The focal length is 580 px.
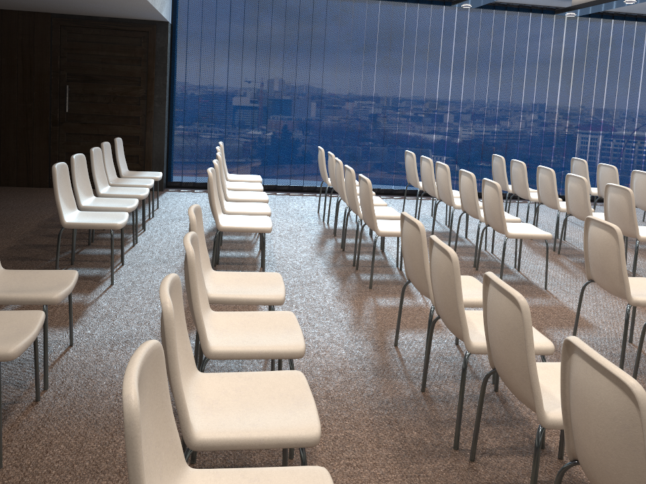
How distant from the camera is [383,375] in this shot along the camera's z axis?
11.3 feet

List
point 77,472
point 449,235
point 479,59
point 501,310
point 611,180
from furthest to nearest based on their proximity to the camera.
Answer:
point 479,59 → point 611,180 → point 449,235 → point 77,472 → point 501,310

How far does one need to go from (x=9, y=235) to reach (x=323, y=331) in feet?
11.8

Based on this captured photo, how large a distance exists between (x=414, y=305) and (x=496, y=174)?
3.71 metres

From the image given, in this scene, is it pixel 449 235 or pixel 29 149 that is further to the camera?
pixel 29 149

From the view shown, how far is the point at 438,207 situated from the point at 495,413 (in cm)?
563

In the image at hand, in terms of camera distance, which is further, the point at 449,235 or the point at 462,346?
the point at 449,235

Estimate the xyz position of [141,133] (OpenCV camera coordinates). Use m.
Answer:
(-2.63, -1.56, 8.23)

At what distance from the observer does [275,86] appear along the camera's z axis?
8.53 m

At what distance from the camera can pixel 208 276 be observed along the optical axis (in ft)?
11.2

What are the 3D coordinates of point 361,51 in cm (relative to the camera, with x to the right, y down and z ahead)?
(60, -292, 859)

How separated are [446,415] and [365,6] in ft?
22.8

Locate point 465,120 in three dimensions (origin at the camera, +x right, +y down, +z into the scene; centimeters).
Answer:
(228, -194, 910)

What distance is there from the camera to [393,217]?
542 centimetres

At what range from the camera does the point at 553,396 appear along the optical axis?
237 centimetres

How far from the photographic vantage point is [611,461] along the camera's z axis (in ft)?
5.41

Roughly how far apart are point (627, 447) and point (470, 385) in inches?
71.5

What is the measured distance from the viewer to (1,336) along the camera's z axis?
255cm

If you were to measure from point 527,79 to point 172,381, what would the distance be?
865cm

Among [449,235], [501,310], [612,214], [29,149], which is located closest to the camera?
[501,310]

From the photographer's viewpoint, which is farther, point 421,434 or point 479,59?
point 479,59

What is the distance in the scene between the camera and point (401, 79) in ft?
28.7

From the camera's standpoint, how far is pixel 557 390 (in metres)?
2.42
